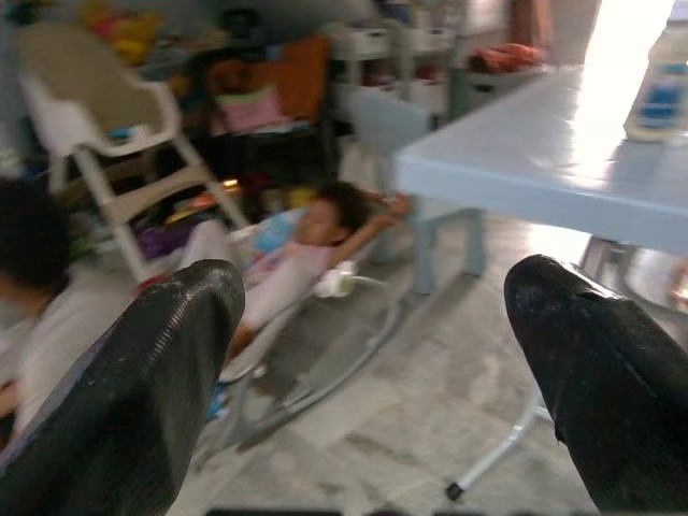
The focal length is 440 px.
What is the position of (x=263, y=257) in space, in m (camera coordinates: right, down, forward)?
(-0.223, -0.002, 1.185)

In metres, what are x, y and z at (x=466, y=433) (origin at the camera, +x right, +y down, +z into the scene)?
(0.277, 0.407, 1.009)

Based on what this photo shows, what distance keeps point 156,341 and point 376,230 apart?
1170mm

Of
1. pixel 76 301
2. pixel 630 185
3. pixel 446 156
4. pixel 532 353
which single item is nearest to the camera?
pixel 532 353

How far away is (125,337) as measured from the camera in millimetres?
65

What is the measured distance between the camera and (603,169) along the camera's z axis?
1.397 feet

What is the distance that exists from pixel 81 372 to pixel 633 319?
0.270 ft

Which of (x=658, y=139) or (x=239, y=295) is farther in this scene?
(x=658, y=139)

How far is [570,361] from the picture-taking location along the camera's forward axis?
0.074 m

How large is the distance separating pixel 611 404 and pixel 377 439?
3.353 feet

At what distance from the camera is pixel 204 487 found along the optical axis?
91.9 cm

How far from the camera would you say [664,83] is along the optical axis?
1.533 feet

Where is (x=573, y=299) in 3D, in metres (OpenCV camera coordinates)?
(0.040, 0.007, 0.076)

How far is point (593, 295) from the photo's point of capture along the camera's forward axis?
0.242ft

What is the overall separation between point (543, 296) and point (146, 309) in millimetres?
72

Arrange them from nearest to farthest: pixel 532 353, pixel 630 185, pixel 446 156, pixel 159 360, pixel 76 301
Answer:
pixel 159 360
pixel 532 353
pixel 630 185
pixel 446 156
pixel 76 301

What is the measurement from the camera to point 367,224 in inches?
47.73

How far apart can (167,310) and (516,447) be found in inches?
42.01

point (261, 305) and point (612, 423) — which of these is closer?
point (612, 423)

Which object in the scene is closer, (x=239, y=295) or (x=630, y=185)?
(x=239, y=295)

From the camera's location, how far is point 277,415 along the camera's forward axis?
1.063 metres

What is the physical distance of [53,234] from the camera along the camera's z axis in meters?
0.771

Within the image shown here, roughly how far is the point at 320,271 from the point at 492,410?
0.540 m
